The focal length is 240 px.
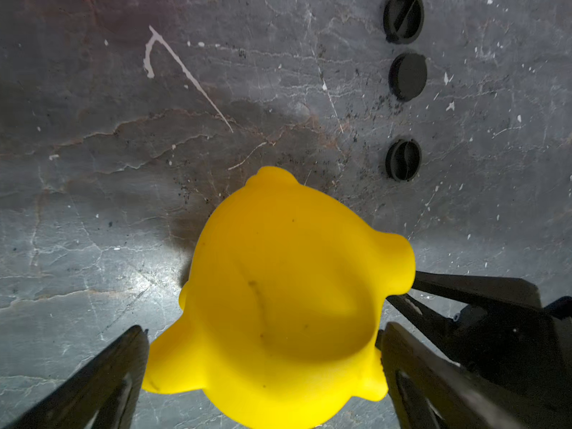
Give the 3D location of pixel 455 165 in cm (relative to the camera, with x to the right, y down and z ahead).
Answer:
(16.9, -4.7, 26.0)

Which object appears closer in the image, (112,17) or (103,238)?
(112,17)

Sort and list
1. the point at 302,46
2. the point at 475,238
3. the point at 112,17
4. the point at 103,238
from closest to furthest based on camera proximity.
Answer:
the point at 112,17
the point at 103,238
the point at 302,46
the point at 475,238

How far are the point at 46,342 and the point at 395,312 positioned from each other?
300 millimetres

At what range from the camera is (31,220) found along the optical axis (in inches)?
4.77

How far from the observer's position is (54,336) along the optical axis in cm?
14.0

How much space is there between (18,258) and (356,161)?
23.6 cm

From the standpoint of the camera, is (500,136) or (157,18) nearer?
(157,18)

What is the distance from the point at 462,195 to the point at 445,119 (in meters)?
0.084

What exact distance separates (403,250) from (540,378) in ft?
0.276

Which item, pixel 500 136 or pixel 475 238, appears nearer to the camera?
pixel 500 136

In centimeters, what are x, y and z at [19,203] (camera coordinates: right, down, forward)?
(-14.6, -0.5, 11.7)

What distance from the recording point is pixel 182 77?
0.448 feet

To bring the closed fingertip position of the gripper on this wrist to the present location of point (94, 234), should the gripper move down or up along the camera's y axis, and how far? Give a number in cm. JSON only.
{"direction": "up", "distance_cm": 3.5}

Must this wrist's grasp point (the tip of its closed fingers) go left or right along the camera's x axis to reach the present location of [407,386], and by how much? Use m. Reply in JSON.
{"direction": "right", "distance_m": 0.049}

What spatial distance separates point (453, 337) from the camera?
160mm

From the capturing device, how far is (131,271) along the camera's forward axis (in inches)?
5.91

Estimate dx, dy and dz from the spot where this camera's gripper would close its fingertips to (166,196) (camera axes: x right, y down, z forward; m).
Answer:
(-0.069, -0.058, 0.052)

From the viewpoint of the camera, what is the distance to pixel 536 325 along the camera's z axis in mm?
131

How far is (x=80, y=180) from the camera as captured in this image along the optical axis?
127 mm

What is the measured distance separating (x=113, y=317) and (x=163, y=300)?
32 mm

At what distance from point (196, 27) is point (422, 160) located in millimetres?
216

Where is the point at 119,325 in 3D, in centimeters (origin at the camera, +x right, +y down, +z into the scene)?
(-11.4, 7.0, 15.5)

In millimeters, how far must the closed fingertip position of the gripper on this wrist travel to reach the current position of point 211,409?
160

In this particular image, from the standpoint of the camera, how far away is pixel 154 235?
0.151m

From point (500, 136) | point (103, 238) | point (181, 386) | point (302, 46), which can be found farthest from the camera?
point (500, 136)

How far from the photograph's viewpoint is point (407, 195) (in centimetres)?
24.1
